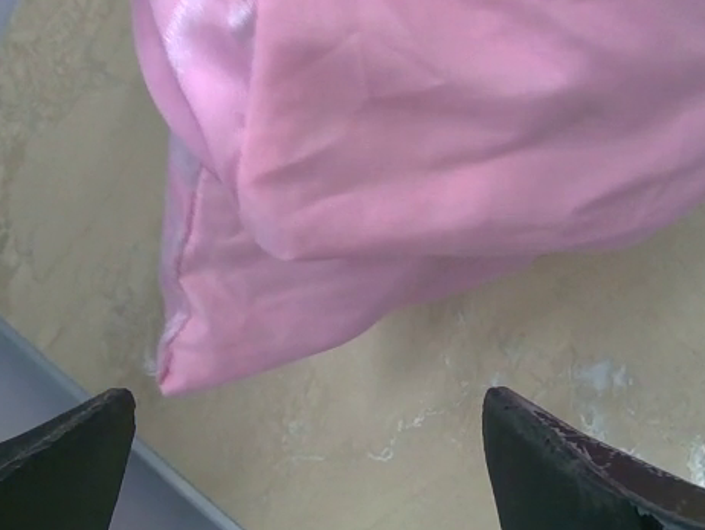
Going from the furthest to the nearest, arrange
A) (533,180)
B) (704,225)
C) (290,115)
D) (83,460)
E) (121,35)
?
(121,35), (704,225), (533,180), (290,115), (83,460)

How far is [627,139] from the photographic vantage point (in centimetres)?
17.3

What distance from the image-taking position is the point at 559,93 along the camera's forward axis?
0.152m

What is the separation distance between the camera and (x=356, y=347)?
1.337ft

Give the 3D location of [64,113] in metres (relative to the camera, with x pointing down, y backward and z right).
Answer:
(-0.125, -0.493, -0.239)

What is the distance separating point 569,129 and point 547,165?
12 mm

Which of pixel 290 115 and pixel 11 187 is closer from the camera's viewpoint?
pixel 290 115

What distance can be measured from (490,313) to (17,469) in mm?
327

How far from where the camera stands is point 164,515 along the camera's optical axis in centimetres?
42.4

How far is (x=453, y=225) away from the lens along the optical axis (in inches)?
6.72

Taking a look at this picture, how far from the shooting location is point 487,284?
0.386 meters

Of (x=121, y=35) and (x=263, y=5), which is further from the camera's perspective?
(x=121, y=35)

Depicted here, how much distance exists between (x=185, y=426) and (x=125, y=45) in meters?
0.306

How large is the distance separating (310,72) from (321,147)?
0.019 meters

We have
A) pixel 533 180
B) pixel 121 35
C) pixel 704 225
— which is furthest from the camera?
pixel 121 35

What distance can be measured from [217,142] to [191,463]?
34.5cm

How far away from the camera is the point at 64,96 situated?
0.495 metres

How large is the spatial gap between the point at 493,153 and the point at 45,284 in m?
0.437

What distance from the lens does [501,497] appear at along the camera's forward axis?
0.432 feet

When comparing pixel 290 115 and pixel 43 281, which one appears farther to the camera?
pixel 43 281

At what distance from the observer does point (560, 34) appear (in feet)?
0.476

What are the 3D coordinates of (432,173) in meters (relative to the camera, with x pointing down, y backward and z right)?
(-0.025, -0.165, 0.022)

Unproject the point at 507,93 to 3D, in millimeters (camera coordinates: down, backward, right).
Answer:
(-42, -150, 38)
